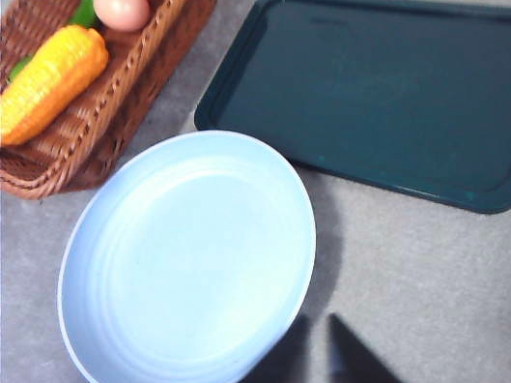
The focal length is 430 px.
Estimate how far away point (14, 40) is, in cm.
42.1
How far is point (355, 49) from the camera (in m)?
0.356
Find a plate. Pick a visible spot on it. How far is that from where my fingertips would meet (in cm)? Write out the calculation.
Where the fingertips would meet: pixel (320, 326), depth ≈ 12.3 cm
Plate: pixel (187, 263), depth ≈ 33.0 cm
Forward = object depth − fingertip depth = 33.0 − 12.3 = 20.7 cm
Right of the fingertips ≈ -9.8 cm
Down from the fingertips ≈ 0.2 cm
Total distance = √(forward² + right² + down²) = √(20.7² + (-9.8)² + 0.2²) = 22.9 cm
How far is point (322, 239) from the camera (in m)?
0.308
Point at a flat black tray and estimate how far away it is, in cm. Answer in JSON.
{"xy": [387, 87], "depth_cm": 33.5}
